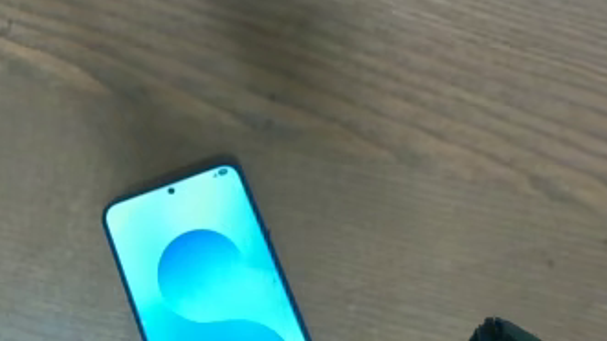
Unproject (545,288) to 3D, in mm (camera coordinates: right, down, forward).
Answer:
(129, 63, 345)

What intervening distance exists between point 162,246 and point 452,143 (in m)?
0.174

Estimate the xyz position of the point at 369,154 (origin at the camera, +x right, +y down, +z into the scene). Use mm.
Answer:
(35, -9, 339)

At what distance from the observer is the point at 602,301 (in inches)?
13.82

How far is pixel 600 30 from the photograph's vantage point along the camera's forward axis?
1.309 ft

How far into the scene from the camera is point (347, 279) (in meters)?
0.319

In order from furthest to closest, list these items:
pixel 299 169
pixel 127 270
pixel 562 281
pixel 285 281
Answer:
pixel 562 281, pixel 299 169, pixel 285 281, pixel 127 270

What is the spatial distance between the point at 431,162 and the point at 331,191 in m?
0.062

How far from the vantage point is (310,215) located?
322 mm

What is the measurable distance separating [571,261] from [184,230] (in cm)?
21.4

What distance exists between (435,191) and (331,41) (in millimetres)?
104

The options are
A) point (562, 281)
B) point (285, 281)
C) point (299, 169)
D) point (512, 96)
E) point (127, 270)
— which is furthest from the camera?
point (512, 96)

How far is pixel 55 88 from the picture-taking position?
0.304m

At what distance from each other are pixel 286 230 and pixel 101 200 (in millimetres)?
97

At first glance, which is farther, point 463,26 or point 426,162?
point 463,26

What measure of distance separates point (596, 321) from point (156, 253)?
0.239 m

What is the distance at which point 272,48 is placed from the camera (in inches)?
13.41

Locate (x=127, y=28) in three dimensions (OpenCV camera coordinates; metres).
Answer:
(-0.099, -0.080, 0.322)

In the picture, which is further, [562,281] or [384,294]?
[562,281]

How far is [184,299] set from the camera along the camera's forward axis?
286 millimetres

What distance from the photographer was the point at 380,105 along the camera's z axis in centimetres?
34.8

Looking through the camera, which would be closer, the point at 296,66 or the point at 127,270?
the point at 127,270

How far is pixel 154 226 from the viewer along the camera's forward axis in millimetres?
291
